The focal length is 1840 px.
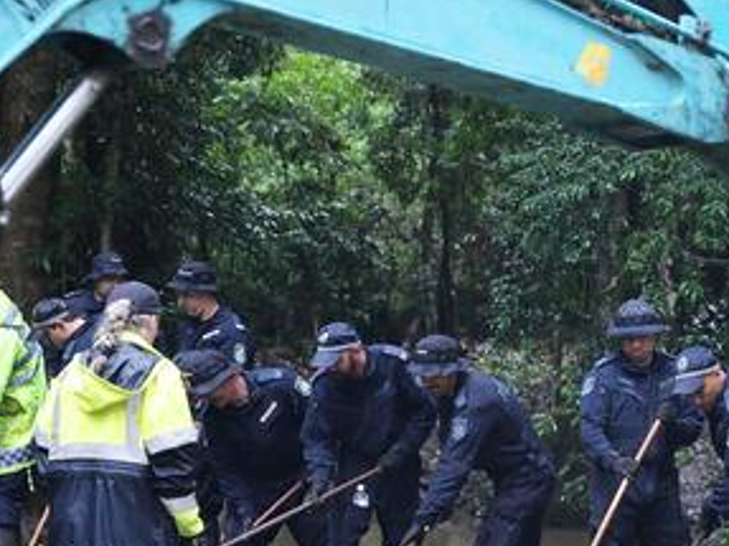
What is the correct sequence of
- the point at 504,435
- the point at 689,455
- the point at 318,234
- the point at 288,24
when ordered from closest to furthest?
the point at 288,24 < the point at 504,435 < the point at 689,455 < the point at 318,234

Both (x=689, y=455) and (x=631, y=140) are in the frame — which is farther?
(x=689, y=455)

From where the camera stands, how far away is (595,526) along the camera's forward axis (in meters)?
10.5

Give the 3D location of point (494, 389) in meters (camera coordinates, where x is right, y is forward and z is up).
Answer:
(0.73, 10.34, -0.66)

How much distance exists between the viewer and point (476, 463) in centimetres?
1039

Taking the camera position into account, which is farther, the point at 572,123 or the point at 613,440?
the point at 613,440

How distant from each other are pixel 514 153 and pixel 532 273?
115 cm

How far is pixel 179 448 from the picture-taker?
7411 millimetres

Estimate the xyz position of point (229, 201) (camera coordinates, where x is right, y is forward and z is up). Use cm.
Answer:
(-125, 1704, 66)

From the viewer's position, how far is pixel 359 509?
34.9ft

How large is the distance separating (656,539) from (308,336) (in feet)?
29.9

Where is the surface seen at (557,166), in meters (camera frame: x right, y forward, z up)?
(1.62, 15.44, 0.90)

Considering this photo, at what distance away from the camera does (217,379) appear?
9.61 meters

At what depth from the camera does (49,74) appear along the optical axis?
14210 millimetres

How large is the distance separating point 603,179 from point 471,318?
19.4ft

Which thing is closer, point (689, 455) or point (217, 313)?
point (217, 313)

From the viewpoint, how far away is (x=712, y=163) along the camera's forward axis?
535cm

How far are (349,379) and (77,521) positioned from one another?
3.28 metres

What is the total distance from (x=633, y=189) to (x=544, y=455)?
5.28 m

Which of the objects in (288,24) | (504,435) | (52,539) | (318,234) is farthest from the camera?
(318,234)

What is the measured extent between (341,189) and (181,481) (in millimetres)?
13457

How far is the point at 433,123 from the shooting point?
19853mm

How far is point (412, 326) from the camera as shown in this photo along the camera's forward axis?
20599 mm
